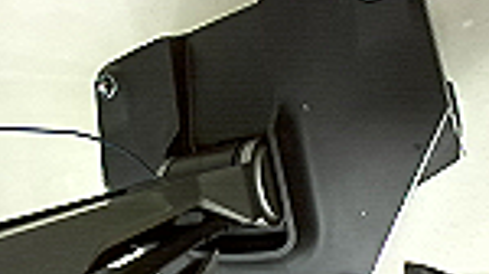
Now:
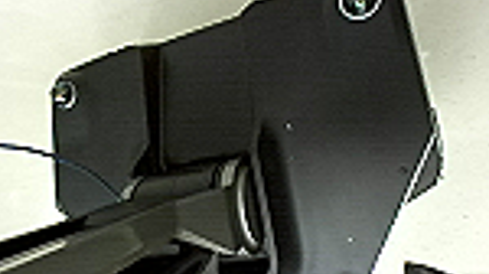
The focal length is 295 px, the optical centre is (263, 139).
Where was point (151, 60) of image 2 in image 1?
[178, 51]
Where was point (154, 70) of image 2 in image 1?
[182, 59]
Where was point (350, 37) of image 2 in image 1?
[364, 16]
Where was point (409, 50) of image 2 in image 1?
[424, 27]
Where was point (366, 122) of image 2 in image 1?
[380, 100]
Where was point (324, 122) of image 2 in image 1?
[339, 101]
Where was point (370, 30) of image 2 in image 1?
[384, 8]
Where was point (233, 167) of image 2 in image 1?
[252, 147]
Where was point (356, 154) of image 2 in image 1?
[371, 132]
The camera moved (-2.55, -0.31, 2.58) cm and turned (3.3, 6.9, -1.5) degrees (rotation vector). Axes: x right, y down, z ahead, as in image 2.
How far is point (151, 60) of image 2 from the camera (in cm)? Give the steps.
Same point in image 1: (178, 51)
Lens distortion: small
Without the rotation = (178, 51) rotated by (-3.3, -6.9, 1.5) degrees = (142, 63)
Disparity in x = 142 - 151 = -9 px, too small to triangulate
Estimated depth ≈ 53.1 cm
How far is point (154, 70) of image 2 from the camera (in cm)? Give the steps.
Same point in image 1: (182, 59)
Lens distortion: small
Without the rotation = (182, 59) rotated by (-3.3, -6.9, 1.5) degrees = (146, 72)
Disparity in x = 146 - 154 = -8 px, too small to triangulate
Estimated depth ≈ 53.2 cm
